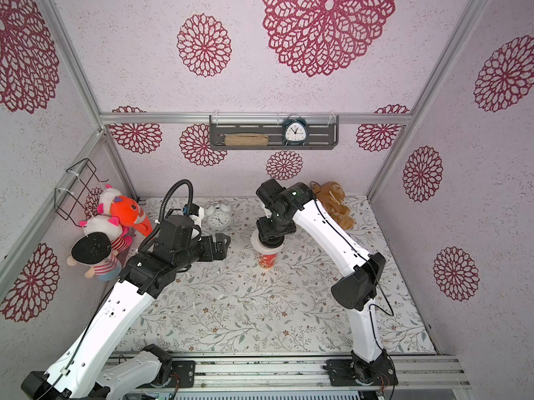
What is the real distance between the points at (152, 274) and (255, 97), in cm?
74.0
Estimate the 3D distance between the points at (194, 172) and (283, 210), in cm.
69.1
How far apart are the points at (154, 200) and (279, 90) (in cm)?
76.3
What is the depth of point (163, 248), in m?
0.505
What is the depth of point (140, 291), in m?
0.443
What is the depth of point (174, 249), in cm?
50.1
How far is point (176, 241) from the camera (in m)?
0.505
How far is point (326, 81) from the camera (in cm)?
86.4
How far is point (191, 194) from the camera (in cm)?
58.2
